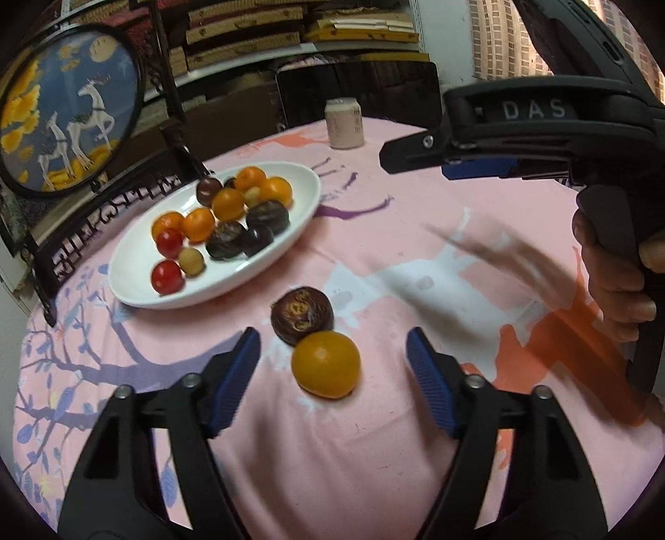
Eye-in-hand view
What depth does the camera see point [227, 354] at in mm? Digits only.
91
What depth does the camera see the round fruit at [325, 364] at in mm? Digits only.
116
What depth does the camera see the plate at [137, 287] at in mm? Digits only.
200
